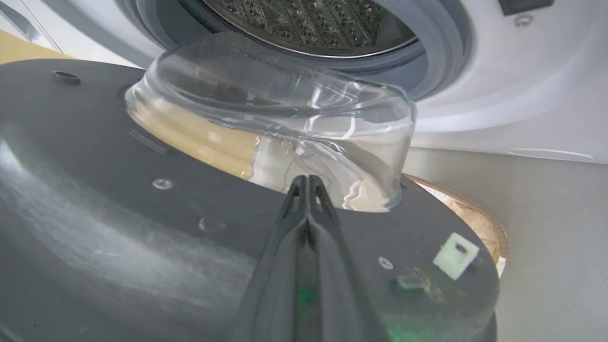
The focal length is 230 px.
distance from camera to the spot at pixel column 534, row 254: 433 millimetres
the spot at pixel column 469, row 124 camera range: 298 millimetres
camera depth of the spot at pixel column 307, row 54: 426 millimetres
